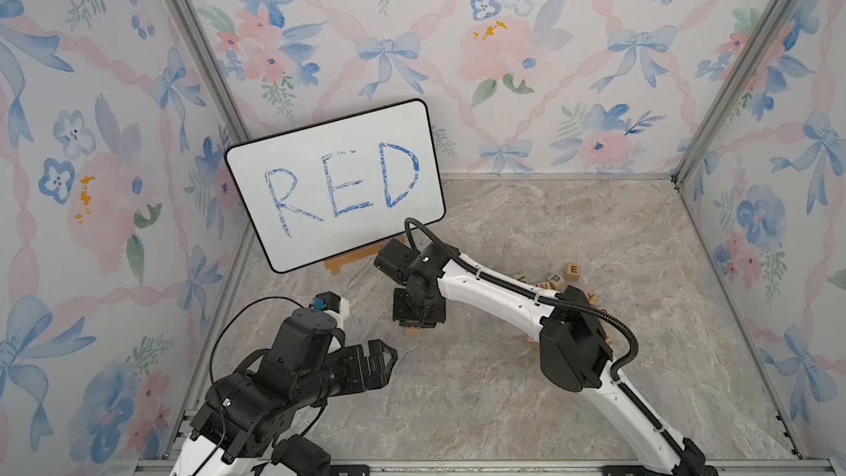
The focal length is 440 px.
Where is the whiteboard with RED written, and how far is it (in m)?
(329, 188), 0.942 m
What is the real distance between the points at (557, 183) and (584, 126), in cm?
17.3
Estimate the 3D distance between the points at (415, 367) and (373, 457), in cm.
17.8
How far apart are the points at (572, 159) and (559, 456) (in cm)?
75.6
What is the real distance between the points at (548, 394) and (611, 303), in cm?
26.5
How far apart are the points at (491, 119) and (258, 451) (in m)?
0.89
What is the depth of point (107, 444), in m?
0.71
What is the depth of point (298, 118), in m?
1.13
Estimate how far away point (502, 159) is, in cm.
123.6
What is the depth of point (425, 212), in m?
1.08
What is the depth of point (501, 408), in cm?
84.9
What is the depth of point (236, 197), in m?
0.88
